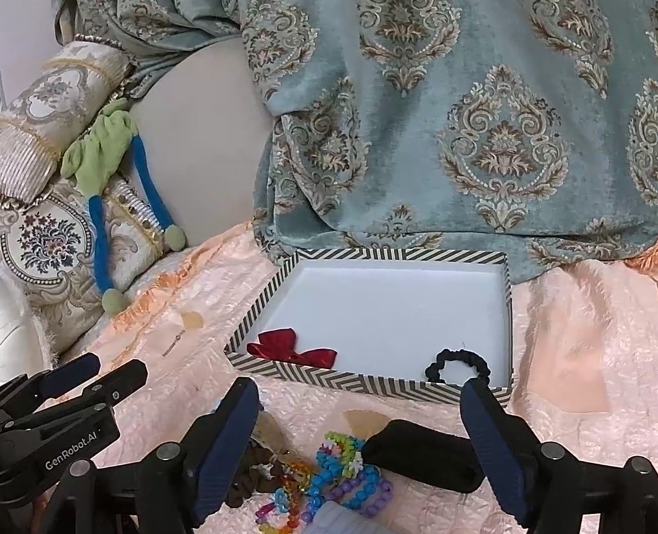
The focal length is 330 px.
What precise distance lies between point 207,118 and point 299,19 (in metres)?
0.324

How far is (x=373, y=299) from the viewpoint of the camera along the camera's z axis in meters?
0.459

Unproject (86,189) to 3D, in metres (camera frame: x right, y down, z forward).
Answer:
(-0.670, -0.230, 0.725)

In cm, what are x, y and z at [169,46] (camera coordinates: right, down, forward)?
(-44.3, -61.0, 69.1)

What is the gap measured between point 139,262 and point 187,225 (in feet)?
0.583

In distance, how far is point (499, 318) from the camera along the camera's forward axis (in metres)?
0.366

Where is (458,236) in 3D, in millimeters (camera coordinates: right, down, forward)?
(203, -51, 498)

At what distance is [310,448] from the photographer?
0.292m

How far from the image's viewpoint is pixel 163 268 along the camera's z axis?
80.9cm

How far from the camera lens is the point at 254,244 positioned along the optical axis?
0.689m

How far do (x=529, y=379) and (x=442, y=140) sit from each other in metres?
0.380

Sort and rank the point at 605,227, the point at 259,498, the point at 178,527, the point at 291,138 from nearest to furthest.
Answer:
1. the point at 178,527
2. the point at 259,498
3. the point at 605,227
4. the point at 291,138

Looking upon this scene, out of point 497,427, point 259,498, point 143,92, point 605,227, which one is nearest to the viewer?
point 497,427

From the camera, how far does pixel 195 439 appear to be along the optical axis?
0.243 feet

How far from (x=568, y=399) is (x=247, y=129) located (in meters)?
0.736

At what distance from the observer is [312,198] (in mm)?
596

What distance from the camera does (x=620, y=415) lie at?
0.206 meters

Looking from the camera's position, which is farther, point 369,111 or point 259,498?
point 369,111

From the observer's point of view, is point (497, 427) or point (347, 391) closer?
point (497, 427)

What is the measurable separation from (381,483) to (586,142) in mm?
515

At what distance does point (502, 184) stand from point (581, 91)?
0.672 ft

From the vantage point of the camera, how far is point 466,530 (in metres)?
0.181

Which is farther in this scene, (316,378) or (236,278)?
(236,278)
